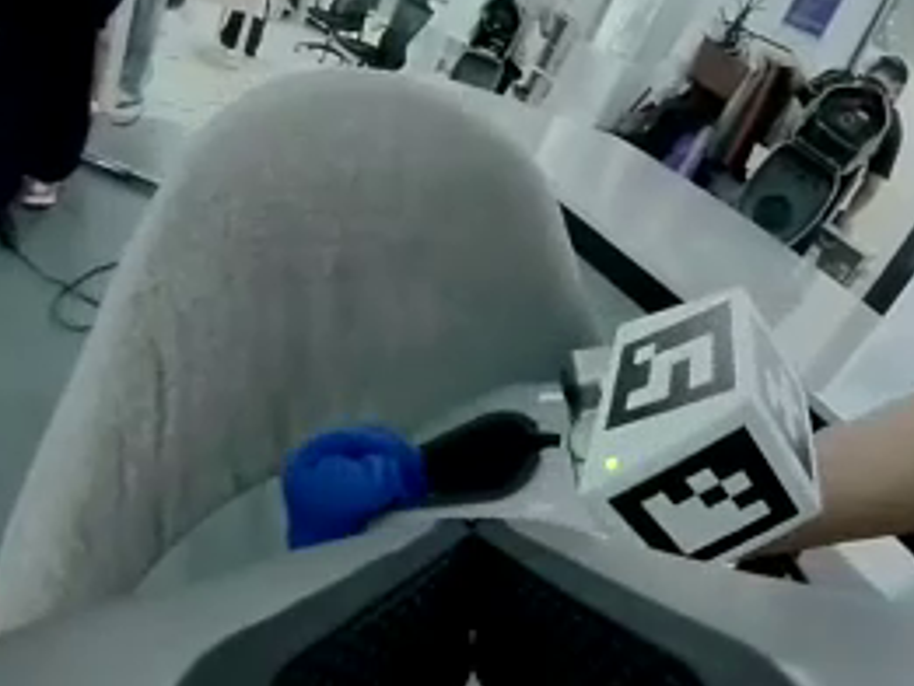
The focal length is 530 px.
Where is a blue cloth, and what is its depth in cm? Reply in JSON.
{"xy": [344, 481], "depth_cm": 22.5}
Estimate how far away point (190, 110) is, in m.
2.678
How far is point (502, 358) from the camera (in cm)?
41.9
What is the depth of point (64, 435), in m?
0.174
